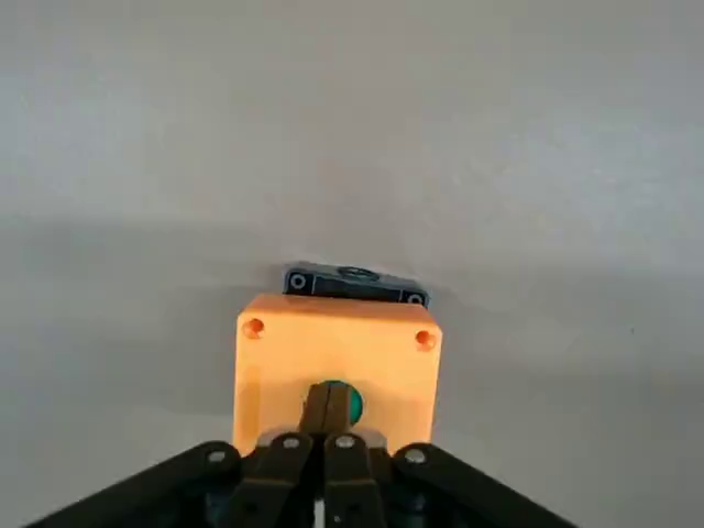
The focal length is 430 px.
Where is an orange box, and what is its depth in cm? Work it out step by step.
Location: (297, 341)
Endpoints: (236, 372), (436, 383)
Apparent span = √((436 − 236)² + (383 − 372)²) = 200 px
Real span ≈ 7.8 cm
Depth = focal length × real span ÷ apparent span = 430 × 7.8 ÷ 200 = 16.8 cm
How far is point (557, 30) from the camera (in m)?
0.22
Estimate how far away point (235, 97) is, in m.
0.22
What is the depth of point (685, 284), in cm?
24.2
